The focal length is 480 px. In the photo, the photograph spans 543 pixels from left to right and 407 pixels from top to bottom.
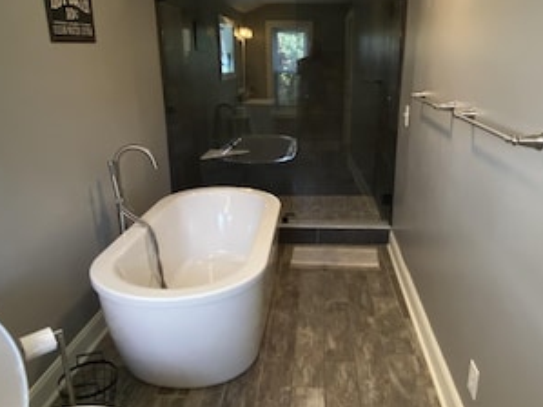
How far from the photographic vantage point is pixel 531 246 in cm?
125

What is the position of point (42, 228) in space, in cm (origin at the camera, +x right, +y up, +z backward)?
(-104, -12, -224)

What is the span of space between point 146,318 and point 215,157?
2.58 metres

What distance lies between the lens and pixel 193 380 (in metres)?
2.26

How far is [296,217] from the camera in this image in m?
4.22

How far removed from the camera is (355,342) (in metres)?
2.62

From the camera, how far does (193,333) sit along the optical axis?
2.11 m

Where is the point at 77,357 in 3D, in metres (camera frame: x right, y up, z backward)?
(-0.99, -0.79, -2.49)

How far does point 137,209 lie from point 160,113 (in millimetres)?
851

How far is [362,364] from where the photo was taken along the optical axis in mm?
2430

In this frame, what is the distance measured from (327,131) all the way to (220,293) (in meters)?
2.95

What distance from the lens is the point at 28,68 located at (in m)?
2.12

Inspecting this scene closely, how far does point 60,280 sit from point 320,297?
1564mm

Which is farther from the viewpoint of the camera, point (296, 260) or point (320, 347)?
point (296, 260)

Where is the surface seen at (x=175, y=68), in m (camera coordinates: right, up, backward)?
(-0.76, 1.09, -3.92)

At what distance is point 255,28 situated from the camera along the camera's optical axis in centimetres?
440

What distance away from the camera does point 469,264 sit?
1.80 metres

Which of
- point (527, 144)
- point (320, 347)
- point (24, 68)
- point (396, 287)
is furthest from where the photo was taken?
point (396, 287)

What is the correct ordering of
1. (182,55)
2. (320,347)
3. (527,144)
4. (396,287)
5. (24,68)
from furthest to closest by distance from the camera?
1. (182,55)
2. (396,287)
3. (320,347)
4. (24,68)
5. (527,144)

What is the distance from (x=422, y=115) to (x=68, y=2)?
6.39ft

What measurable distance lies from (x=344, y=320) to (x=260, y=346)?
0.55 m

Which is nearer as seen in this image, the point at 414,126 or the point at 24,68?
the point at 24,68

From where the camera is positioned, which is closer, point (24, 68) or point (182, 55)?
point (24, 68)
